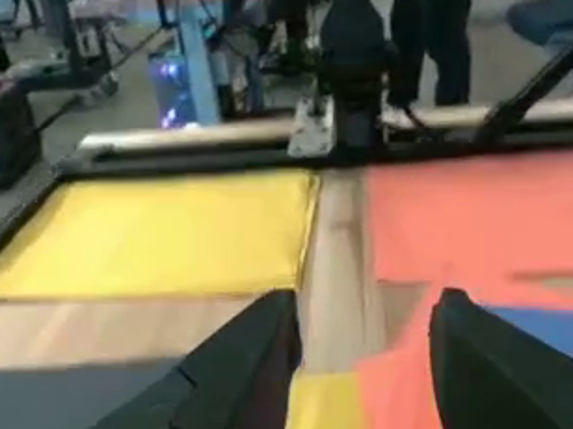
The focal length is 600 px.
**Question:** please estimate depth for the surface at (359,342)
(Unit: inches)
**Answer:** 17.1

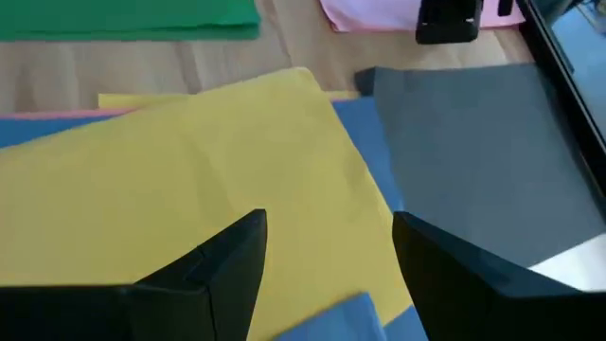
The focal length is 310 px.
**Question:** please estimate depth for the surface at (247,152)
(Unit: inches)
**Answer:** 9.7

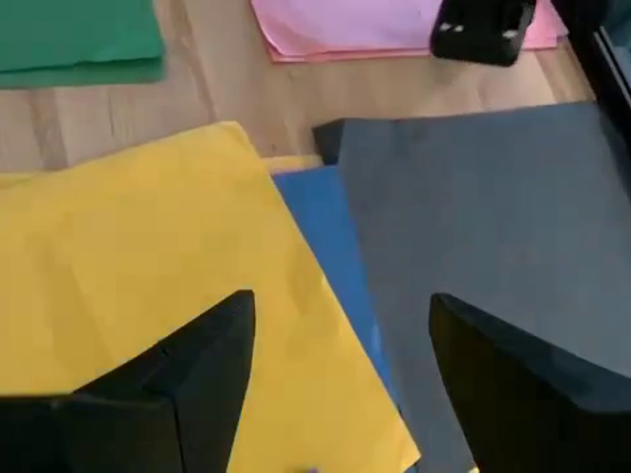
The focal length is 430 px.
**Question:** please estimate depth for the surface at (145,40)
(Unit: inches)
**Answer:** 10.5

